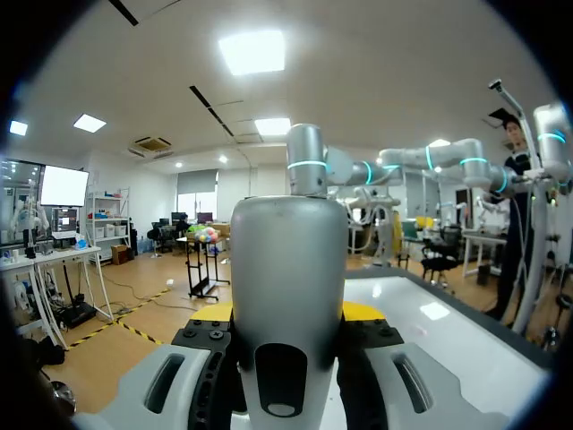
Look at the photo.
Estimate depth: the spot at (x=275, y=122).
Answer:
approximately 2.96 meters
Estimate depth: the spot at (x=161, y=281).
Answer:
approximately 2.38 meters
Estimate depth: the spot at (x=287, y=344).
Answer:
approximately 0.07 meters
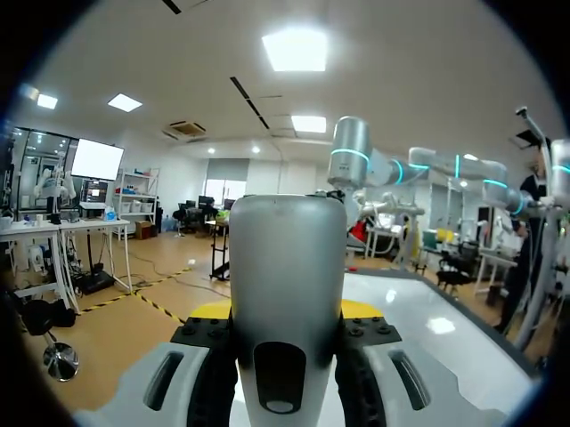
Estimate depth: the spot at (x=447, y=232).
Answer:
approximately 3.48 meters
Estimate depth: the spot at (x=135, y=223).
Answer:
approximately 3.27 meters
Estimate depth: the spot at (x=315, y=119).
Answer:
approximately 2.95 meters
